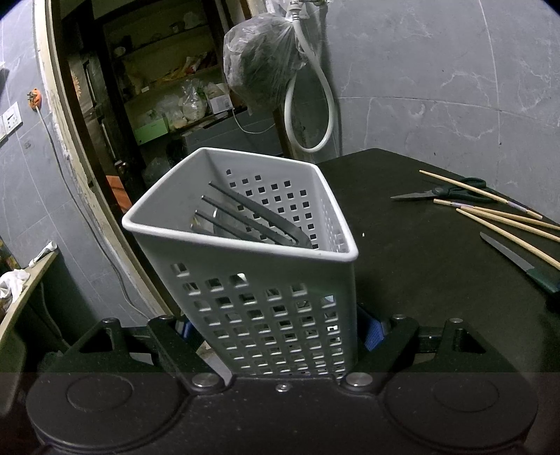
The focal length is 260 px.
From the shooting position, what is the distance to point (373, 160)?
0.57 metres

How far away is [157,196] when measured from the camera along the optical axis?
4.44 inches

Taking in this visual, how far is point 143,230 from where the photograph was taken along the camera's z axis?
0.08 m

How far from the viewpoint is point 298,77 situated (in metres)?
0.68

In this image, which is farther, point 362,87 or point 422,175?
point 362,87

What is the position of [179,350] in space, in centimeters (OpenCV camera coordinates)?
(-3.3, 3.4, 7.4)

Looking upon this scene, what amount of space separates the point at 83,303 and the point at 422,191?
45.14 inches

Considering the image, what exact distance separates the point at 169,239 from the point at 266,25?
2.184 feet

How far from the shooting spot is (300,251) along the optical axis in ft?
0.27

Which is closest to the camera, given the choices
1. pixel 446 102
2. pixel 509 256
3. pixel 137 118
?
pixel 509 256

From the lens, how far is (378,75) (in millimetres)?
501

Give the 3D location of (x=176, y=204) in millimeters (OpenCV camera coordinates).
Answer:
(-57, -20, 131)

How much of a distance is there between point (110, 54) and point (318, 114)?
69.71 inches

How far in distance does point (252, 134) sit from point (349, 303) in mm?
1133

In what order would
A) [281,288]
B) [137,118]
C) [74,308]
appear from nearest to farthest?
[281,288] → [74,308] → [137,118]

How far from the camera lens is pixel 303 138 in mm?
858

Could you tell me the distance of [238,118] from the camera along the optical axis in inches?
41.55

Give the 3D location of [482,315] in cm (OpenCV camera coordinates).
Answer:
(18.4, 6.7, 18.5)

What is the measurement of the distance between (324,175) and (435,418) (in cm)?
55.4

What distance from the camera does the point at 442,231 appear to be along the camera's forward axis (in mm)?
299

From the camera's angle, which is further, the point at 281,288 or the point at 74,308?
the point at 74,308

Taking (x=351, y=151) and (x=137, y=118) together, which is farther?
(x=137, y=118)

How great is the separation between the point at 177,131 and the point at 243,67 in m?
1.43
